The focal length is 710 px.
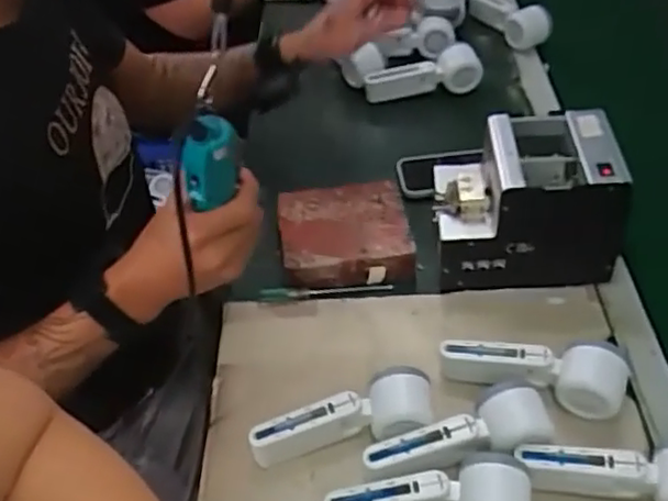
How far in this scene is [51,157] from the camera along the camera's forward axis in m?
0.624

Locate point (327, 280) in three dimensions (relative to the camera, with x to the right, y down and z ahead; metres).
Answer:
(-0.007, 0.033, 0.770)

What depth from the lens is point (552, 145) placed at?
0.726m

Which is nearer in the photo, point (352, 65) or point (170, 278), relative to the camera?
point (170, 278)

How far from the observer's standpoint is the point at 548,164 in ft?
2.334

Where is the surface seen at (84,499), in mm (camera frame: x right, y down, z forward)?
(-117, 117, 333)

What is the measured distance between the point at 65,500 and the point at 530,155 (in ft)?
1.790

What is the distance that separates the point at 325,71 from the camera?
98.8cm

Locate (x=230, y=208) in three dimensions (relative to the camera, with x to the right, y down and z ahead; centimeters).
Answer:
(-8.3, -3.4, 57.0)

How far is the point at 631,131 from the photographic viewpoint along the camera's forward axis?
1121 mm

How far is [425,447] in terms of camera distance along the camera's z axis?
0.603 meters

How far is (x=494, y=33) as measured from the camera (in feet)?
3.578

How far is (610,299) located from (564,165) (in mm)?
148

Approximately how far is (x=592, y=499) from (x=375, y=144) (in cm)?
57.0

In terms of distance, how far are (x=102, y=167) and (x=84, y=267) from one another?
0.103m

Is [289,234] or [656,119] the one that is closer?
[289,234]

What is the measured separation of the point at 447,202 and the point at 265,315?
0.747ft

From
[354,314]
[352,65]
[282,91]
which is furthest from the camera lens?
[352,65]

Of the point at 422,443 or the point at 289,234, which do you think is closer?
the point at 422,443

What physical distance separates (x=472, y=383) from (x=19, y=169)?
46.0 cm

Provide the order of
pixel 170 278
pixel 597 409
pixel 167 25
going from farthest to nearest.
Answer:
pixel 167 25
pixel 597 409
pixel 170 278

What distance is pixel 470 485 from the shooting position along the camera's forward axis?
0.575m

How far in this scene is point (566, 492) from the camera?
1.976 feet
